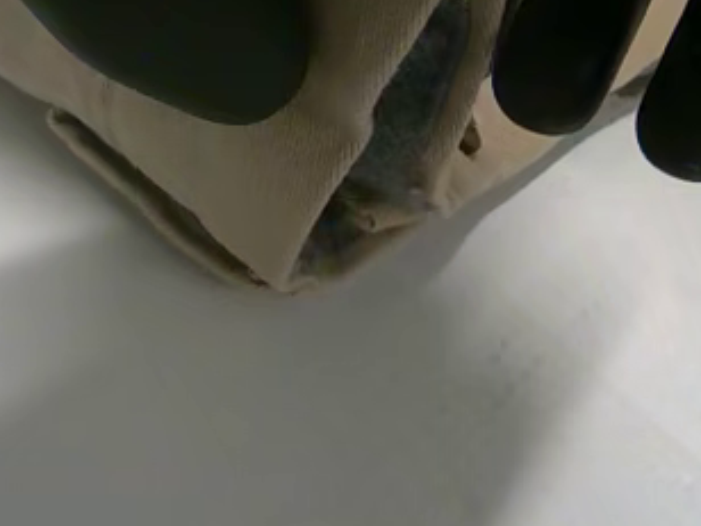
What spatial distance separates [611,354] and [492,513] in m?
0.064

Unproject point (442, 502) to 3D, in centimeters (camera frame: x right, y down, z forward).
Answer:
(1.6, 4.0, 15.5)

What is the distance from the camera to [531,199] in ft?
0.797

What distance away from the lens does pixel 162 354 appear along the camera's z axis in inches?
5.92

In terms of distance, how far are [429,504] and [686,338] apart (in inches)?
4.11

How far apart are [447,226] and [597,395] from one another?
52 mm

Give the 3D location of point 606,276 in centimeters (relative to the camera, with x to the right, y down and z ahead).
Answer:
(6.7, 0.3, 23.1)

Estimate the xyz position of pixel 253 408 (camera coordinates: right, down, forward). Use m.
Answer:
(-0.015, 0.023, 0.151)

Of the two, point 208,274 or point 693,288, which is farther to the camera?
point 693,288

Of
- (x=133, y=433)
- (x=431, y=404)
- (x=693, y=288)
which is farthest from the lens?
(x=693, y=288)

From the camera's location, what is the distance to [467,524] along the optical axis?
0.505ft

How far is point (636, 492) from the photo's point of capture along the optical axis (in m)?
0.177

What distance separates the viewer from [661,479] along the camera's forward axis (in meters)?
0.183

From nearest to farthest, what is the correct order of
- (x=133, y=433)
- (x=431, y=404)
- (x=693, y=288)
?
1. (x=133, y=433)
2. (x=431, y=404)
3. (x=693, y=288)

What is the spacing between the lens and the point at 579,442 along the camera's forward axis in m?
0.181

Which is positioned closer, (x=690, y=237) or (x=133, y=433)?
(x=133, y=433)

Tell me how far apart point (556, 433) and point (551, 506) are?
18 millimetres

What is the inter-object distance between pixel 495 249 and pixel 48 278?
0.107 m

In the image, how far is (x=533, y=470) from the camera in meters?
0.169

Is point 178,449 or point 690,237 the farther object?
point 690,237

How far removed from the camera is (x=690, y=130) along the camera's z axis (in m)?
0.117

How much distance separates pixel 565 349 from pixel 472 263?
2.9 centimetres

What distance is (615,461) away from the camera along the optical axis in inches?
7.13
